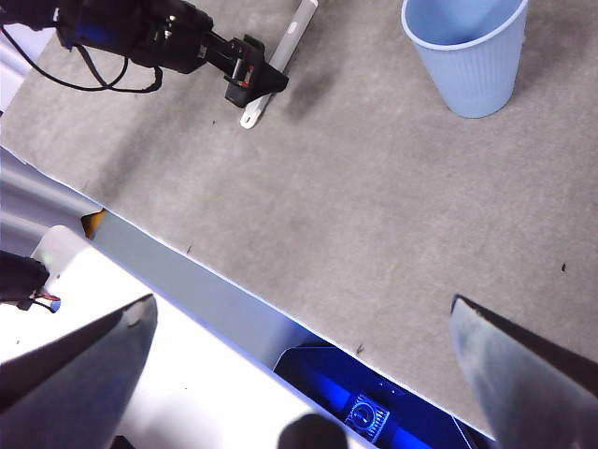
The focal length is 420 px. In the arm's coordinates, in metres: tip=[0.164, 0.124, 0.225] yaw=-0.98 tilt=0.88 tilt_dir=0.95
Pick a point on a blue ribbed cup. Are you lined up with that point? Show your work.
Blue ribbed cup: pixel (462, 67)
Going straight down, the gripper lands at: (419, 372)
Offset right in the picture: about 0.065 m
Offset up in the picture: about 0.190 m
Picture right, in the arm's axes = (cos(yaw), sin(yaw)) = (cos(-0.98), sin(-0.98)) = (0.557, -0.830)
Picture up, in the arm's axes = (-sin(yaw), cos(yaw)) = (0.830, 0.557)
Move = offset right * picture right + offset up * picture up = 0.065 * (0.557, -0.830) + 0.190 * (0.830, 0.557) = (0.194, 0.052) m
New position = tip + move = (0.164, 0.124) + (0.194, 0.052) = (0.358, 0.176) m
Distance to move = sqrt(0.194^2 + 0.052^2) = 0.201 m
Lined up (within 0.02 m)? 0.201 >= 0.02, so no
